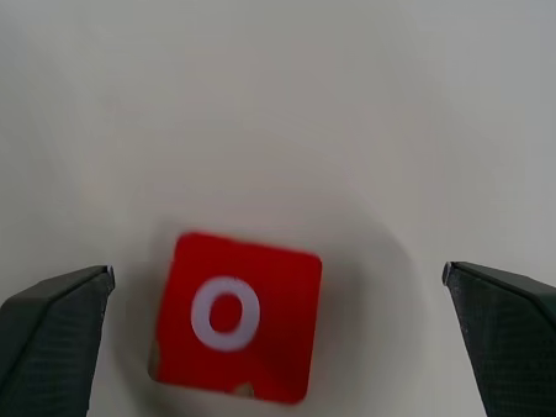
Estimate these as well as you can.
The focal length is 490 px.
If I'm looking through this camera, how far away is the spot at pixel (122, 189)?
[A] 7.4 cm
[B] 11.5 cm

[B]

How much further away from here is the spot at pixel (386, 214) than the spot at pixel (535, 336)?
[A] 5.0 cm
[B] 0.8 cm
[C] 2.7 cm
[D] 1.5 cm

[A]

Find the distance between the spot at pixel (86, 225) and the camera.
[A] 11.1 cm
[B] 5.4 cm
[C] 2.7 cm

[A]

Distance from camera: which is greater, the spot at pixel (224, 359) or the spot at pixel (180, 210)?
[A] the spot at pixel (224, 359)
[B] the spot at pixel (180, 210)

[B]

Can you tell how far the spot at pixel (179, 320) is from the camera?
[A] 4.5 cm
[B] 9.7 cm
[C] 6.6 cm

[B]

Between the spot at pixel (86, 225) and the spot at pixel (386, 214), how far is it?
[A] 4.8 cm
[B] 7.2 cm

[B]

